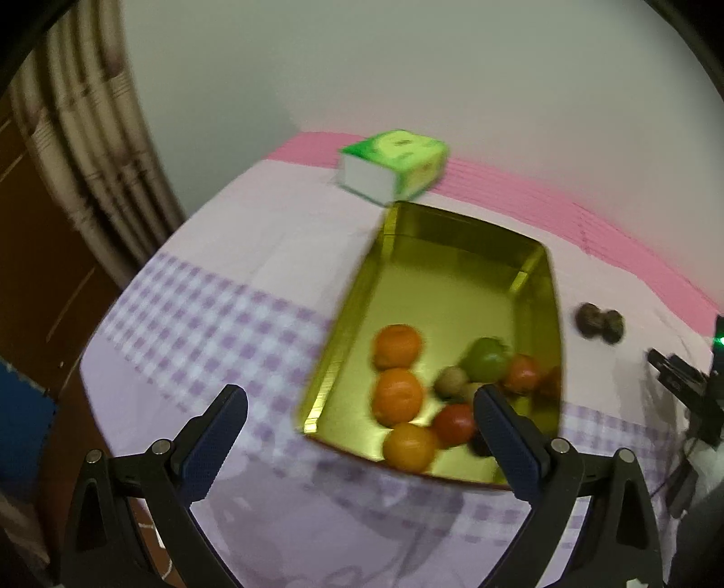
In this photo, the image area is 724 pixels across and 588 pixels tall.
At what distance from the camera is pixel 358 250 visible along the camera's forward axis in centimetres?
29.6

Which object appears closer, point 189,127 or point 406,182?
point 406,182

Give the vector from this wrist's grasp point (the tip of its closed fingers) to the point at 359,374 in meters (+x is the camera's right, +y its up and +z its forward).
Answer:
(0.000, -0.018, 0.088)

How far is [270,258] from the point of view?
28.8 cm

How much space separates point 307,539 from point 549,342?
0.814 ft

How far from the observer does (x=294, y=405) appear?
204 mm

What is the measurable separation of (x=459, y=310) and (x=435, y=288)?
3.2 cm

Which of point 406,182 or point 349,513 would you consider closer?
point 349,513

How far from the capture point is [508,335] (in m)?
0.24

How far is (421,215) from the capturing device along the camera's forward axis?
0.28 m

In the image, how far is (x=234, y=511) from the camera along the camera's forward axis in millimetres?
153

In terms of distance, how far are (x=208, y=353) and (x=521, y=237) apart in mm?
327

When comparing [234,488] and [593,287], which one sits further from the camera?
[593,287]

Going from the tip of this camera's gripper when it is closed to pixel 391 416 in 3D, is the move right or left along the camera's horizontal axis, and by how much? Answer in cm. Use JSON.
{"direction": "right", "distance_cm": 2.1}

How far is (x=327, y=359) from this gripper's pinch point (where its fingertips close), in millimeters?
67

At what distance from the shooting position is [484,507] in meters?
0.15

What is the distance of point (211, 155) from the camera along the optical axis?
0.65 m

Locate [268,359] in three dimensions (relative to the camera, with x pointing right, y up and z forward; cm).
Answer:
(-7.7, -4.3, 22.3)

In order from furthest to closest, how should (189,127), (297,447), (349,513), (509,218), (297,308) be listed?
1. (189,127)
2. (509,218)
3. (297,308)
4. (297,447)
5. (349,513)

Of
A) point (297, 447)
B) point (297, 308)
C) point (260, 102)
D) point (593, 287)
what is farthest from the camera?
point (260, 102)

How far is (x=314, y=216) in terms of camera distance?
1.081 ft

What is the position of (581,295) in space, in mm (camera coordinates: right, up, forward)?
(275, 16, 267)

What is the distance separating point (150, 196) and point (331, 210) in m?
0.93

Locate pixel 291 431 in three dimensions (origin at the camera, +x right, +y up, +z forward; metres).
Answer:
(-0.052, -0.093, 0.193)

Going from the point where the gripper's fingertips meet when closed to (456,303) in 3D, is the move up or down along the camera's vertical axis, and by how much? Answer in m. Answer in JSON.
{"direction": "up", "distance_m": 0.039}

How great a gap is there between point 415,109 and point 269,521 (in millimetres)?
587

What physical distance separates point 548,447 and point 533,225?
37.4cm
